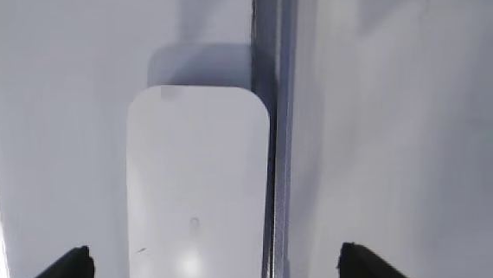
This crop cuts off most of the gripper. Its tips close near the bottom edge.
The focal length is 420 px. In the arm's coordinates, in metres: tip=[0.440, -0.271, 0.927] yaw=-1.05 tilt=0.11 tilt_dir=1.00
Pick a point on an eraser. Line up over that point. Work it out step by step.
Eraser: pixel (197, 221)
Spot straight below the gripper: (219, 189)
Gap right in the picture ≈ -0.010 m
Gap up in the picture ≈ -0.015 m
Picture right, in the arm's axes = (cos(yaw), sin(yaw)) = (cos(-1.05), sin(-1.05)) = (0.498, -0.867)
Picture up, in the arm's axes = (-sin(yaw), cos(yaw)) = (0.867, 0.498)
Move = gap right · picture right + gap up · picture up = -0.010 · (0.498, -0.867) + (-0.015) · (0.867, 0.498) = (-0.018, 0.001) m
Target = tip + move = (0.440, -0.271) + (-0.018, 0.001) = (0.422, -0.270) m
Length of the move = √((-0.018)² + 0.001²) = 0.018 m
Lined up before the move (within 0.02 m)? 0.018 < 0.02, so yes
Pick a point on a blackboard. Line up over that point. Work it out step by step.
Blackboard: pixel (43, 164)
Spot straight below the gripper: (219, 189)
Gap right in the picture ≈ -0.096 m
Gap up in the picture ≈ -0.001 m
Picture right, in the arm's axes = (cos(yaw), sin(yaw)) = (cos(-1.05), sin(-1.05)) = (0.498, -0.867)
Picture up, in the arm's axes = (-sin(yaw), cos(yaw)) = (0.867, 0.498)
Move = gap right · picture right + gap up · picture up = -0.096 · (0.498, -0.867) + (-0.001) · (0.867, 0.498) = (-0.049, 0.083) m
Target = tip + move = (0.440, -0.271) + (-0.049, 0.083) = (0.391, -0.188) m
Length of the move = √((-0.049)² + 0.083²) = 0.096 m
Lined up before the move (within 0.02 m)? 0.096 ≥ 0.02, so no
